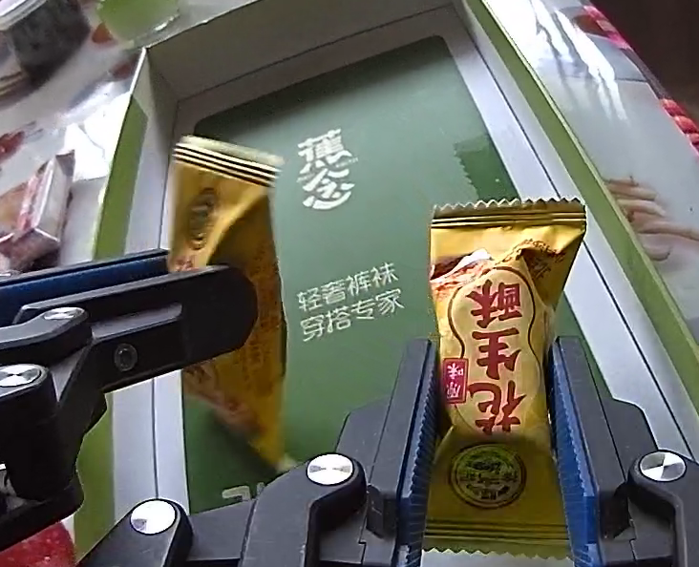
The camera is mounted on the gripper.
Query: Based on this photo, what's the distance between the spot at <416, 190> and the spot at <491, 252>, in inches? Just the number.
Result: 2.6
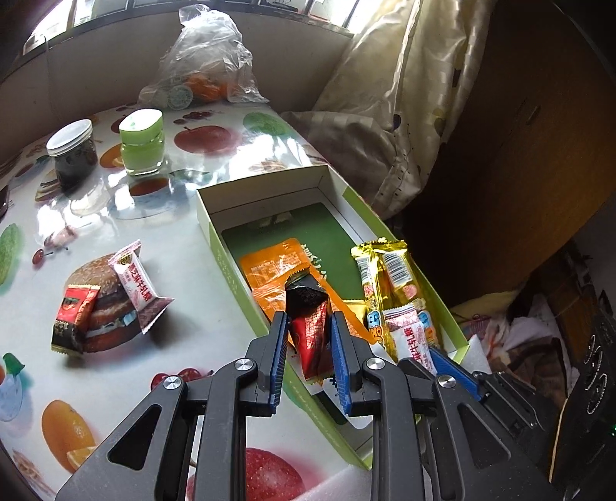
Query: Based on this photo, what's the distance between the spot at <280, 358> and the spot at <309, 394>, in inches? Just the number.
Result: 2.1
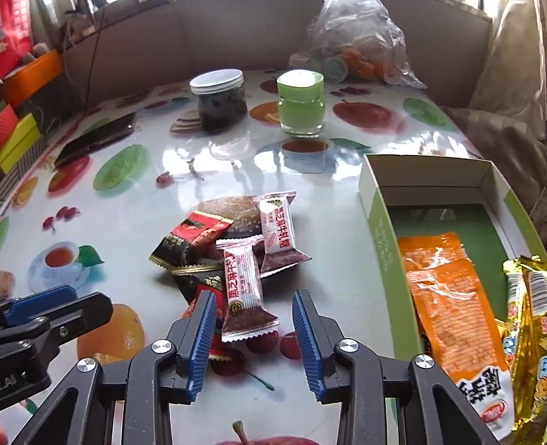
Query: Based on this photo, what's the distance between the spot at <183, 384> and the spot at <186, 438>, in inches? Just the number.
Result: 3.5
